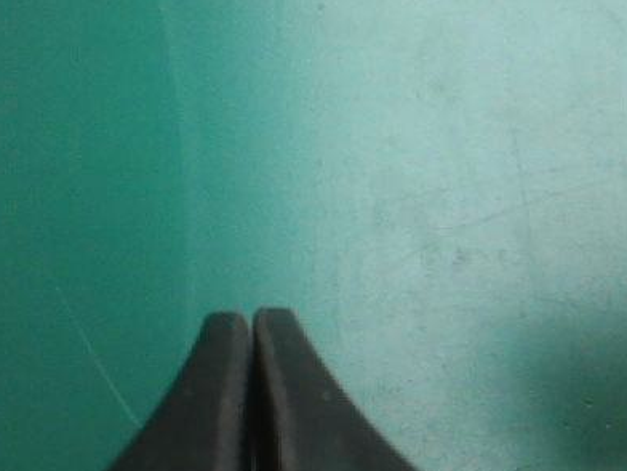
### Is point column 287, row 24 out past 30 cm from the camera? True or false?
True.

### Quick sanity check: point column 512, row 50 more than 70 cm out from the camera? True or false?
False.

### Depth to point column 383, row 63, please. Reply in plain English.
38.3 cm, roughly.

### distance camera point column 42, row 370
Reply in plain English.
About 34.9 cm from the camera.

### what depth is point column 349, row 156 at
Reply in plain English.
Close to 37.3 cm.

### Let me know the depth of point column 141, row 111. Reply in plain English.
Roughly 37.3 cm from the viewpoint.

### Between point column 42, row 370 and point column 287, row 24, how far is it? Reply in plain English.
They're about 19.9 cm apart.

